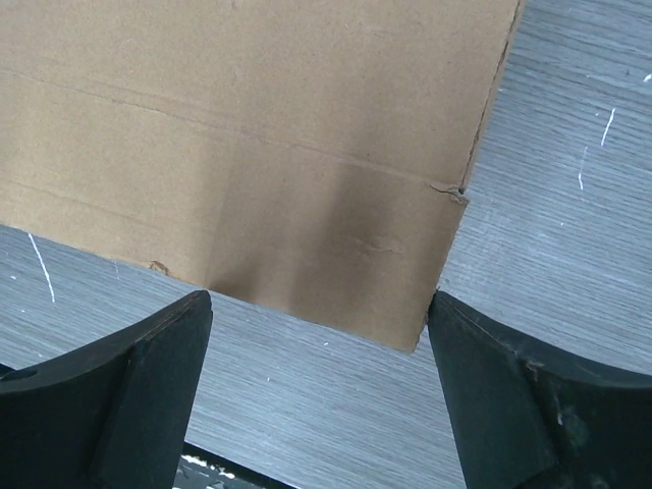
how far left or right do the fingers have to go to be in line with the cardboard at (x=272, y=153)
In inches, please.
Answer:
0.5 in to the left.
How far past the fingertips, in the pointing direction, is the cardboard (inches)?
Answer:
1.1 in.
